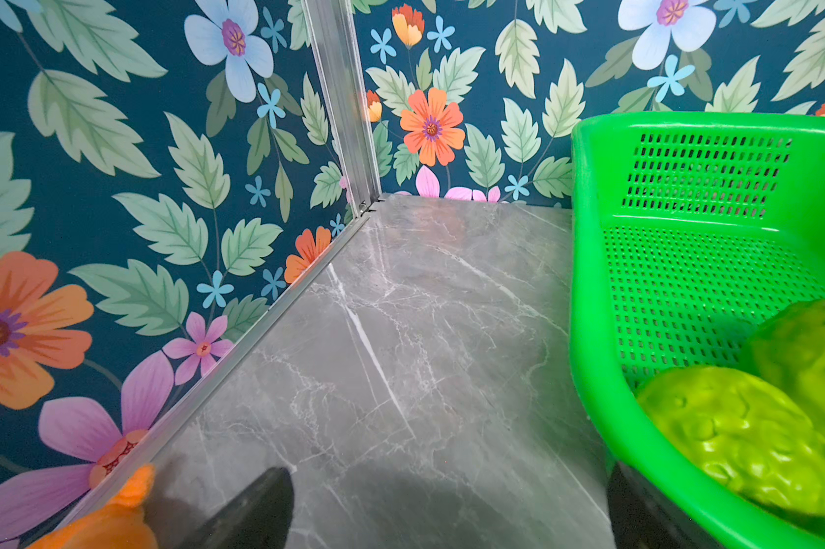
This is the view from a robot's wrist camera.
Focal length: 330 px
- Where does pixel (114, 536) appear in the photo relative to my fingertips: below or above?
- Pixel (114, 536) appears below the fingertips in the photo.
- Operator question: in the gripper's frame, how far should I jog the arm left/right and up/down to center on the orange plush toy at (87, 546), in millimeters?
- Shift 143mm left and 51mm down.
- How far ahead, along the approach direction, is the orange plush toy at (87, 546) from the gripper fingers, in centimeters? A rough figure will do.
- Still 1cm.
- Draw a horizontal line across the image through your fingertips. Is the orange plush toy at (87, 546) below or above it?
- The orange plush toy at (87, 546) appears below the fingertips in the image.
